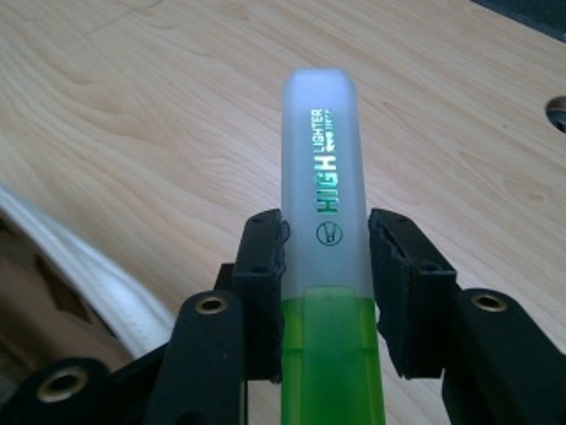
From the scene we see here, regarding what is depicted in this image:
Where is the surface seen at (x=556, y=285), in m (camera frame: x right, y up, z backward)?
(0.171, -0.046, -0.234)

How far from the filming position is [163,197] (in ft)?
0.914

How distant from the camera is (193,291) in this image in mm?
242

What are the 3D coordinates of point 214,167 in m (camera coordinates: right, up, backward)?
(-0.051, 0.034, -0.291)

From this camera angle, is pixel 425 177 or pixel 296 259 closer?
pixel 296 259

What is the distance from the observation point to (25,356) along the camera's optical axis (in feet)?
0.716

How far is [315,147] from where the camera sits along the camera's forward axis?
9.7cm

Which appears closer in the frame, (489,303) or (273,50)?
(489,303)

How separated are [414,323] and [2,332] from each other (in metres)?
0.249

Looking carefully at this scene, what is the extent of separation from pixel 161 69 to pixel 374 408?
0.351 meters

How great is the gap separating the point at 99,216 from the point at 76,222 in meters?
0.016

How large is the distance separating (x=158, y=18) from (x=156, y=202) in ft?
0.748

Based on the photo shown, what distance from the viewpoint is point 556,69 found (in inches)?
13.22

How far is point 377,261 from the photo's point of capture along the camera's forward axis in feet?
0.275

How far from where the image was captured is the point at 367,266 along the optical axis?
8.3 cm

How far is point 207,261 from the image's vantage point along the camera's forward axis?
0.252m

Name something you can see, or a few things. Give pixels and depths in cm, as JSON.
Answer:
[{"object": "green highlighter", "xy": [326, 220], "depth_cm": 8.7}]
